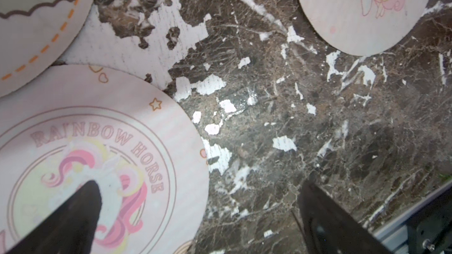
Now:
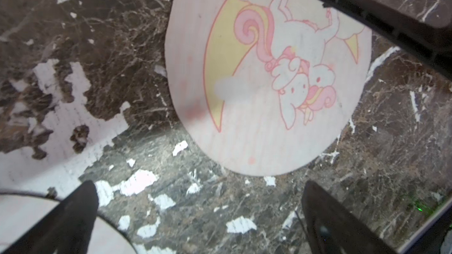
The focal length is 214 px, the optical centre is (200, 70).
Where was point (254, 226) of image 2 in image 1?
[294, 147]
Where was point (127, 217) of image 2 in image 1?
[199, 113]
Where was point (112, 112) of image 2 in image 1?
[197, 20]
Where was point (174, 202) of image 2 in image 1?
[235, 109]
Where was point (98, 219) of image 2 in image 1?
[179, 107]
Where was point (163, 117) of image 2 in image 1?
[234, 33]
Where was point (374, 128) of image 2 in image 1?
[404, 82]
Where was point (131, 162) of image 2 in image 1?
[207, 66]
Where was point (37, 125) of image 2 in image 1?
[144, 20]
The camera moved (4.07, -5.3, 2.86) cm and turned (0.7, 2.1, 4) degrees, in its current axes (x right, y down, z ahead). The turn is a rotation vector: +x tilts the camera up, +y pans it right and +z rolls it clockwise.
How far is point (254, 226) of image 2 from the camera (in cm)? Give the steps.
Match in image 1: (294, 147)
Lens distortion: small, but non-square pixels can throw off triangulation
Depth: about 16.8 cm
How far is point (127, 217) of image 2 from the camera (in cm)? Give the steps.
Match in image 1: (199, 113)
Lens distortion: small, but non-square pixels can throw off triangulation
Depth: about 13.2 cm
